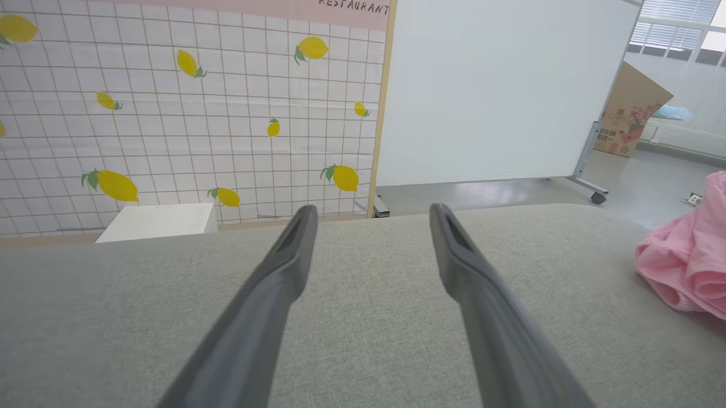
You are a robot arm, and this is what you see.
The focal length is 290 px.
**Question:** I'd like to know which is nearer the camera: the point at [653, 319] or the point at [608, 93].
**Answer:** That would be the point at [653, 319].

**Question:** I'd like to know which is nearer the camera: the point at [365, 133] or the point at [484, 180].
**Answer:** That would be the point at [365, 133].

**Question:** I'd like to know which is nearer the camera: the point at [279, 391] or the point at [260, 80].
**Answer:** That would be the point at [279, 391].

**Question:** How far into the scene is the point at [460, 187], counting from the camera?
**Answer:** 49.5 inches or so.

